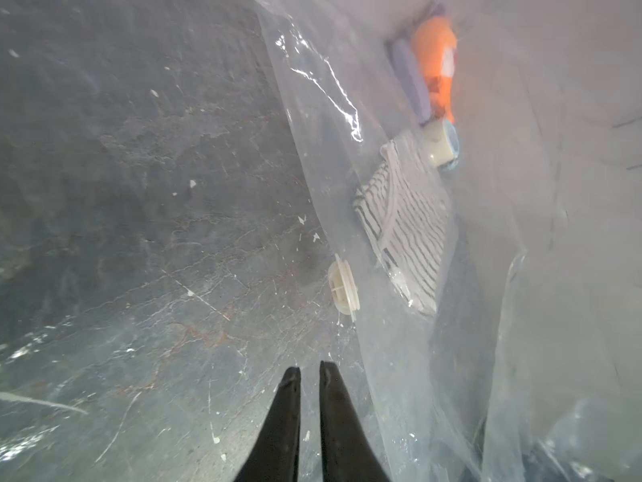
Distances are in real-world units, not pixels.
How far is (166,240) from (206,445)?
130 mm

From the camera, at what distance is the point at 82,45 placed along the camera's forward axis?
171mm

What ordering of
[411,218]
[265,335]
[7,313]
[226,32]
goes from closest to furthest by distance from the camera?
1. [7,313]
2. [265,335]
3. [226,32]
4. [411,218]

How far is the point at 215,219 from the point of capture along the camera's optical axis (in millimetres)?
214

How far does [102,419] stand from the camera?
0.471ft

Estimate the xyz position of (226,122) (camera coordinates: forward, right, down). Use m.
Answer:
(0.240, -0.086, -0.101)

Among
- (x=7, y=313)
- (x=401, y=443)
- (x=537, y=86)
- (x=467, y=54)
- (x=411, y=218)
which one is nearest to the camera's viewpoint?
(x=7, y=313)

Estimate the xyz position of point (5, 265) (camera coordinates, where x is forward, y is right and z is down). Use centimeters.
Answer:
(12.9, -15.9, 1.1)

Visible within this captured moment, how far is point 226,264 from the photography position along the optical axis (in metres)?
0.212

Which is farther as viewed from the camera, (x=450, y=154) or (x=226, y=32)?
(x=450, y=154)

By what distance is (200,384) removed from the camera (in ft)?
0.597

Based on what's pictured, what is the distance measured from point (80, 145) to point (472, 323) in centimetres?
63.7

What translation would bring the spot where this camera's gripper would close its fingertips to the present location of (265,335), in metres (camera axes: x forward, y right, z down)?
(0.128, -0.043, 0.025)

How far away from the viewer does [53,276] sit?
140 mm

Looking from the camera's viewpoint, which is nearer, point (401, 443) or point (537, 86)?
point (401, 443)

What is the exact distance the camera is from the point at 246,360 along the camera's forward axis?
0.209 m

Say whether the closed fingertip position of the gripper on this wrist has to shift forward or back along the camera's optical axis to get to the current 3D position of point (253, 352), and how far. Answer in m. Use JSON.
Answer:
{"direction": "forward", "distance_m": 0.118}

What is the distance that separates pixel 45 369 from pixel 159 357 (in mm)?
52

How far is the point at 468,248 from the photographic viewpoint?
2.115 feet

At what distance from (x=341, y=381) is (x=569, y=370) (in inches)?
31.15

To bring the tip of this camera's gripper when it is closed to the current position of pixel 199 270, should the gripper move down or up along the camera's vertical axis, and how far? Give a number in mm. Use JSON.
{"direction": "up", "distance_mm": 28}

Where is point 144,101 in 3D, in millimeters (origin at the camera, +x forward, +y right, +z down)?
(192, -131, -97)

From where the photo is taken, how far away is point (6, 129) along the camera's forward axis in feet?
0.453

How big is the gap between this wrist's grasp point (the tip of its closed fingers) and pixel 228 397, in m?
0.129

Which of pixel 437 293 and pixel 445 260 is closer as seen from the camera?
pixel 437 293

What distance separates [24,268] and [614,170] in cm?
83.0

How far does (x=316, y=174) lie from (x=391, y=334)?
0.211m
